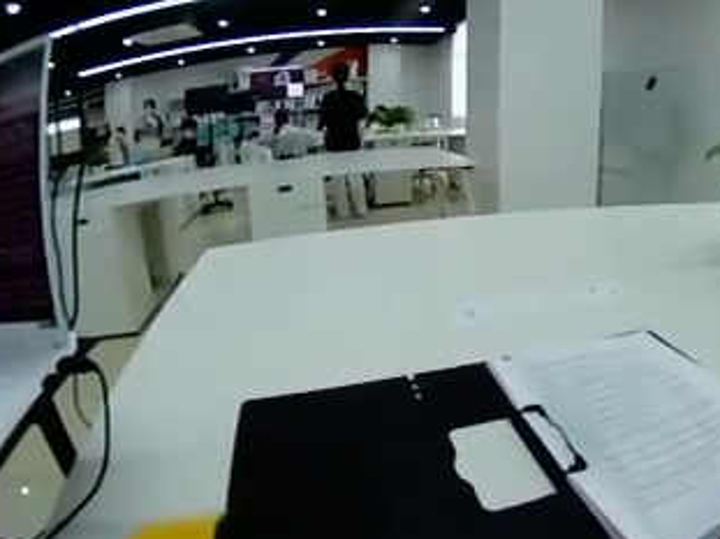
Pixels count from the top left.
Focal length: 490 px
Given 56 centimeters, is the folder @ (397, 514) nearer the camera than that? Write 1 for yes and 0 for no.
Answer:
1
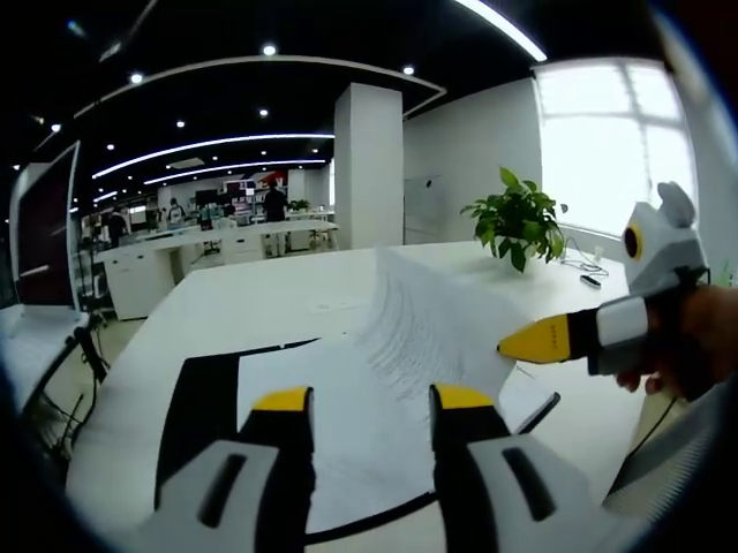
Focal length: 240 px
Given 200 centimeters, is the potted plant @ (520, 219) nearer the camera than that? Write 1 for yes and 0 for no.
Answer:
1
